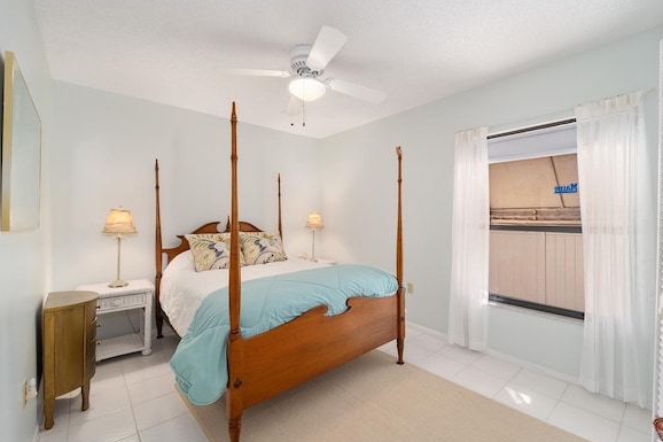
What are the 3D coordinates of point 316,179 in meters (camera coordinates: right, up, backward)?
(-0.22, 0.63, -4.74)

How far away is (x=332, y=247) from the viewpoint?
179 inches

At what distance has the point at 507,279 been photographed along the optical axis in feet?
9.57

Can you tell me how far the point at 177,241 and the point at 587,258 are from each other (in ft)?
12.5

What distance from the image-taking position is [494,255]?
300 centimetres

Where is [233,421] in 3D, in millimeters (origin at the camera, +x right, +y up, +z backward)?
(-514, -1060, -1659)

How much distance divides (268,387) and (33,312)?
1.41 m

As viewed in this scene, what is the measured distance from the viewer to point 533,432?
180 cm

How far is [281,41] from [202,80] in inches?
40.8

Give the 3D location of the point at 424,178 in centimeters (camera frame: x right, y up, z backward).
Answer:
(102, 46, -331)

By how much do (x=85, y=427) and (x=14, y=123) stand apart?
1782 mm

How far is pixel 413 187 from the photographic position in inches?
135

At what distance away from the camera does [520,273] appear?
2.85 meters

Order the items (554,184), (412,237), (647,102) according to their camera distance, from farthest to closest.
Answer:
(412,237) → (554,184) → (647,102)

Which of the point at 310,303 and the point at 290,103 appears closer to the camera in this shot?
the point at 310,303

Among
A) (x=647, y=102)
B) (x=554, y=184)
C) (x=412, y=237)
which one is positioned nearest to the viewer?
(x=647, y=102)

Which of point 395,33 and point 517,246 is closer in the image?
point 395,33

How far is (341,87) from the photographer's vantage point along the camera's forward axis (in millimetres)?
2182

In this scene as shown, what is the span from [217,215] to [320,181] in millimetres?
1627

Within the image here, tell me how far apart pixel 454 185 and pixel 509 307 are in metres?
1.20

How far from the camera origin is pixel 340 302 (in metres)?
2.21

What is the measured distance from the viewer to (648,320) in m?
1.93
